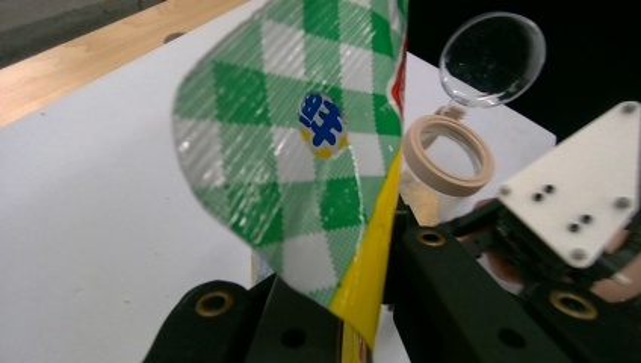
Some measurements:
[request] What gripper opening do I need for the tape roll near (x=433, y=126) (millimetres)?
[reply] 75
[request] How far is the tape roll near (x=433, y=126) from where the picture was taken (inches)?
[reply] 11.8
